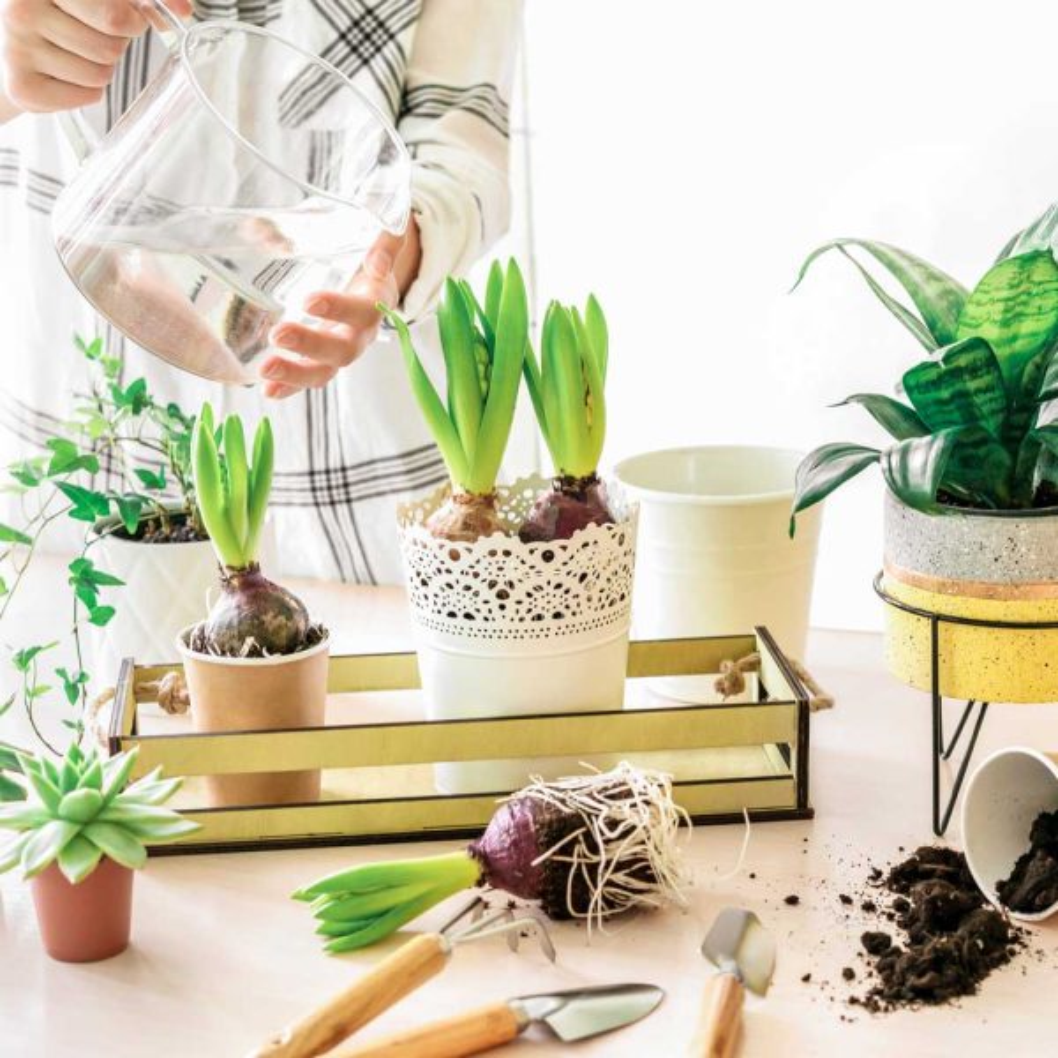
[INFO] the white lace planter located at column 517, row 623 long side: 0.2 m.
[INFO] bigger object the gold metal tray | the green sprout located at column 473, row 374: The gold metal tray.
